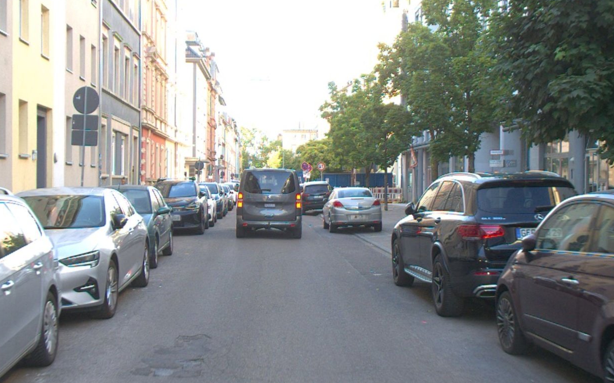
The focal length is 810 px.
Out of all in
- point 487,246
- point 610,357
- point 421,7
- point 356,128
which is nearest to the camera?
point 610,357

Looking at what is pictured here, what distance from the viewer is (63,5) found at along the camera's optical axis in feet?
79.3

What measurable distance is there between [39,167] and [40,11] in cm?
422

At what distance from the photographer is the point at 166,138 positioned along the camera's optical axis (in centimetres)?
5121

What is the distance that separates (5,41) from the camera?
61.9 ft

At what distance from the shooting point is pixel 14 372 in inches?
256

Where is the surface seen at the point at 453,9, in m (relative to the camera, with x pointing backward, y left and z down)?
(-25.38, -4.59, -5.45)

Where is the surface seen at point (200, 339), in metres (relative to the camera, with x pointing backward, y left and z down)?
(-8.03, 1.06, 1.41)

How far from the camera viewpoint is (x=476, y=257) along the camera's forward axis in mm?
8960

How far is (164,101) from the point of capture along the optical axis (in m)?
51.2

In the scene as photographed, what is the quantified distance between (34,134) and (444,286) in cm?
1487

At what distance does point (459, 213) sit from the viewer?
9647 millimetres

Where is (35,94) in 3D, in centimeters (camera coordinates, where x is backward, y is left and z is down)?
(-2142, 727, -249)

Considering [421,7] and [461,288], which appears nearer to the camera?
[461,288]

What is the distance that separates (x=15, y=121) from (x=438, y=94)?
15093 mm

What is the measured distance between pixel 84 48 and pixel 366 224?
11180 millimetres

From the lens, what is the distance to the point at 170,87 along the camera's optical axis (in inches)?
2084

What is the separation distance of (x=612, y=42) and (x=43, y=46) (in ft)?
51.1

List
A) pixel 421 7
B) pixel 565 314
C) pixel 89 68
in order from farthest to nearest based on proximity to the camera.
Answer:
pixel 89 68, pixel 421 7, pixel 565 314

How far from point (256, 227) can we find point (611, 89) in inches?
441

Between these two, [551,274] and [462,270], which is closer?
[551,274]

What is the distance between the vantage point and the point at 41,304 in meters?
6.31

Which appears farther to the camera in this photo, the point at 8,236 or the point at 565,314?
the point at 565,314
